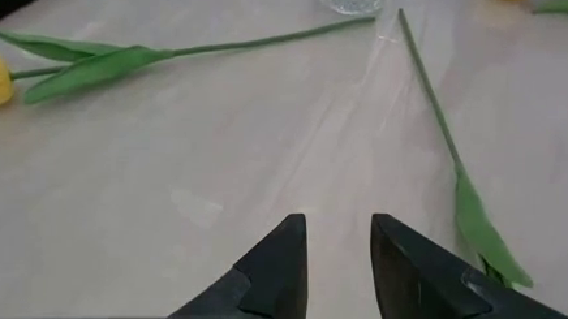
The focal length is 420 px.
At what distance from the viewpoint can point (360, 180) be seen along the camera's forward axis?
10.32 inches

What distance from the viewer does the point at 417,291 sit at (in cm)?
7.3

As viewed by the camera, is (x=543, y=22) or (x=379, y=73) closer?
(x=379, y=73)

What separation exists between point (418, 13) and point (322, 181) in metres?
0.23

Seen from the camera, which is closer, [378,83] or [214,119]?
[214,119]

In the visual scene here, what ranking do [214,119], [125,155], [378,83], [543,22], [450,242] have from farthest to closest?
[543,22] → [378,83] → [214,119] → [125,155] → [450,242]

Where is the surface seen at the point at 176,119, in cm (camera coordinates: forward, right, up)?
(28.5, -7.2, 2.7)

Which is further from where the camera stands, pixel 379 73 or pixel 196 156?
pixel 379 73

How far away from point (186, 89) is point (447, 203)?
7.59 inches

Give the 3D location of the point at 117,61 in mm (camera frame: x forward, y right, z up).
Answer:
(297, -115, 68)

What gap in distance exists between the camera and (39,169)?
25.1 cm

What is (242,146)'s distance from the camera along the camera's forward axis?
10.75 inches

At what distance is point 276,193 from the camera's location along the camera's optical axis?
25.2 centimetres

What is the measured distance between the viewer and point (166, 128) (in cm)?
27.9

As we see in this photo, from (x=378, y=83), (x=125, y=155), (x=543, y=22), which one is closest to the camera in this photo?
(x=125, y=155)

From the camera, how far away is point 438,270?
0.07m

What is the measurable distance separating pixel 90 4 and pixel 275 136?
0.21m

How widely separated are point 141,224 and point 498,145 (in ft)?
0.79

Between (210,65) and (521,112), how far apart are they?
24.0 cm

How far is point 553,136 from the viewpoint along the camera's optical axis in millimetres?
300

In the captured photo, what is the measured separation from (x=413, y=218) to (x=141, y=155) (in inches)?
6.66

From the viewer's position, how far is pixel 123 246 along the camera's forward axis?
0.733 ft

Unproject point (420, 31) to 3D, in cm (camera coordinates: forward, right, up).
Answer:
(37.3, 12.2, 11.4)
